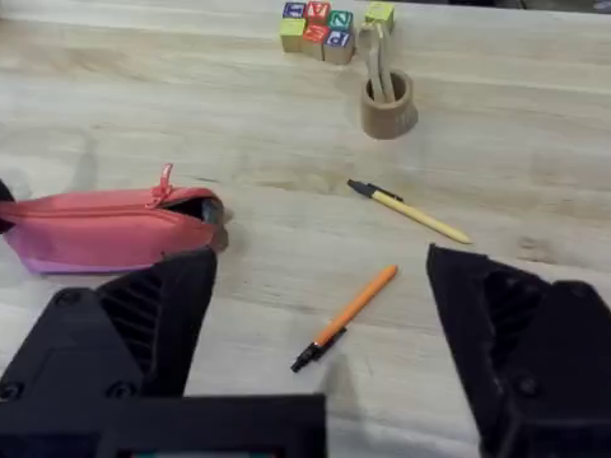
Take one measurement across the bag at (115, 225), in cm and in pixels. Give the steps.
Physical span ≈ 22.0 cm
Endpoints: (13, 248), (220, 202)
Span in pixels = √((220 - 13)² + (248 - 202)²) = 212 px
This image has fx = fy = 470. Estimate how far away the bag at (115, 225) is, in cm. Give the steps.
Distance from the camera = focal length · physical span / span in pixels = 470 · 22.0 / 212 = 48.8 cm
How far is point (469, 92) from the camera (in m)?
0.57
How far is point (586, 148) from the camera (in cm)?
52.0
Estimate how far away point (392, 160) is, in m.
0.54
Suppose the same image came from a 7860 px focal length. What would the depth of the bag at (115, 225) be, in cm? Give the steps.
Distance from the camera = focal length · physical span / span in pixels = 7860 · 22.0 / 212 = 815.7 cm
